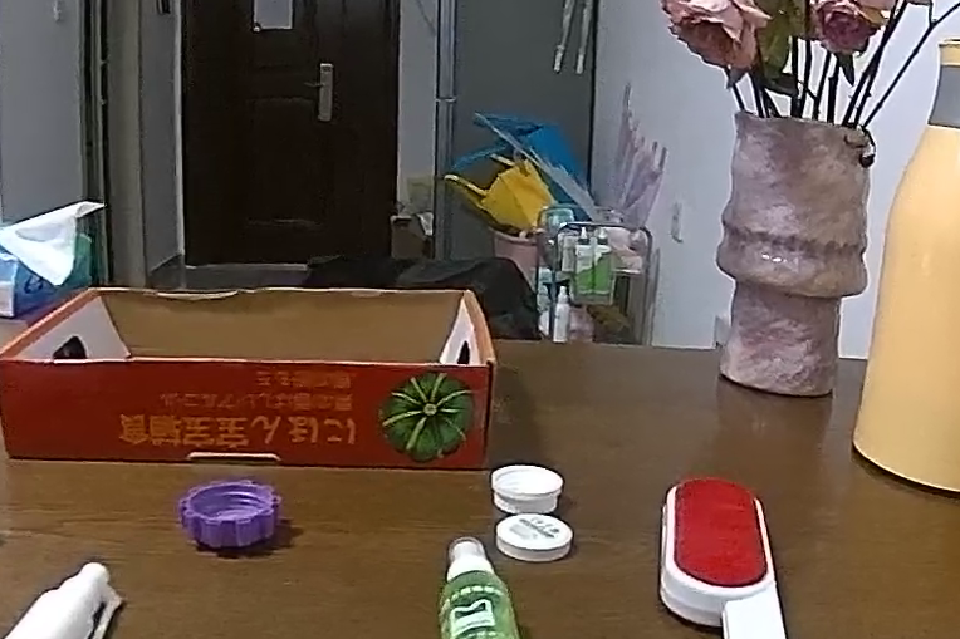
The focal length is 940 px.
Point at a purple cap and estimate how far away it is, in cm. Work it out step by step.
Pixel: (235, 514)
Endpoints: (180, 522), (281, 514)
Apparent size = √((281 - 180)² + (522 - 514)²) = 101 px
Physical size ≈ 5.4 cm
Depth = focal length · physical size / apparent size = 940 · 5.4 / 101 = 50.3 cm
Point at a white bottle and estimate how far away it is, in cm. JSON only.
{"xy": [53, 623], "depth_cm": 37.5}
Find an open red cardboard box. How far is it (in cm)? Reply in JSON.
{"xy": [248, 419], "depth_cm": 59.0}
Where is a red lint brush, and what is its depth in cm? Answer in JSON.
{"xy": [725, 570], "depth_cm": 42.2}
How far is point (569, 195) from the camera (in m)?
2.676
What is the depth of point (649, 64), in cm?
233.3
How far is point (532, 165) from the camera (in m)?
2.818
